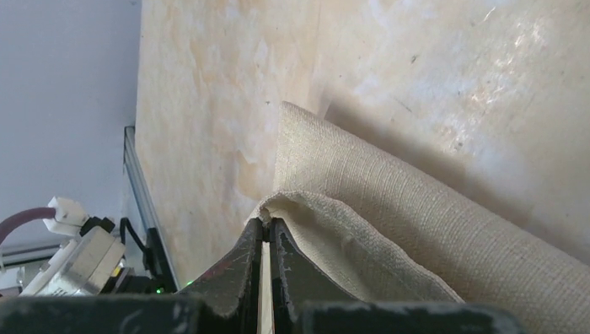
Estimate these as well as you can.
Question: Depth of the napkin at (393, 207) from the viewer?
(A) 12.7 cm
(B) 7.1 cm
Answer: (A)

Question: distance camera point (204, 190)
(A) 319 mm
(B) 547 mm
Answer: (A)

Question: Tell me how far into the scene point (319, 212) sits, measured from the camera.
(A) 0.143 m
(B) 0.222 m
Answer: (A)

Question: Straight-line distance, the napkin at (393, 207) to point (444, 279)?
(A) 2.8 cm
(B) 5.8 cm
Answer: (A)

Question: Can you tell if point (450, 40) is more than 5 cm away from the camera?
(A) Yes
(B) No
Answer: (A)

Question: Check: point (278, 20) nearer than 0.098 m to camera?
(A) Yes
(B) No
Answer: (B)

